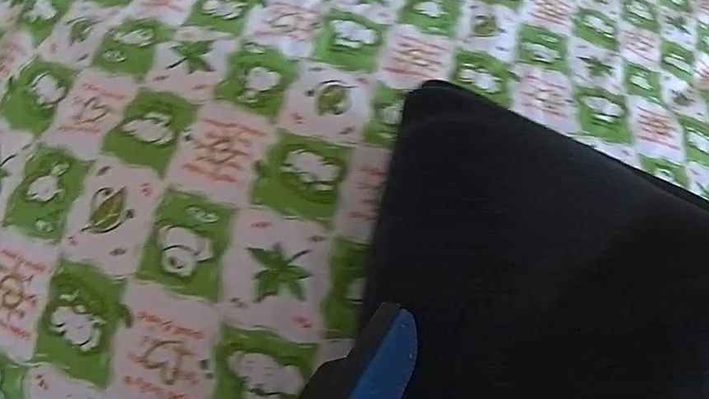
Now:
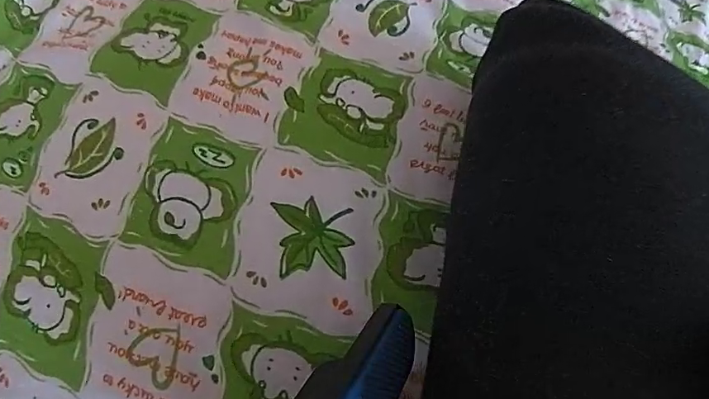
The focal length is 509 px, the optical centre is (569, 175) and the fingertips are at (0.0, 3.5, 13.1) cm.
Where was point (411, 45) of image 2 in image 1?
[351, 121]
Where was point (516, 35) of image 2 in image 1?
[422, 110]
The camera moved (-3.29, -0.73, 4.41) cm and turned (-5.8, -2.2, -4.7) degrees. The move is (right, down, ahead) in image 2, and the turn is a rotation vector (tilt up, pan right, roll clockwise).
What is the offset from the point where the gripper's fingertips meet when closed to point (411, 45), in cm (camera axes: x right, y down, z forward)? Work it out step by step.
Same point in image 1: (351, 121)
Lens distortion: too large to triangulate
Estimated depth: about 18.7 cm
Right of the camera: about -6.1 cm
Down from the camera: about -5.1 cm
Offset = (right, down, depth) - fingertips = (-6.1, -5.1, 18.7) - (0.0, 3.5, 13.1) = (-6.1, -8.6, 5.6) cm
Between the fingers? no
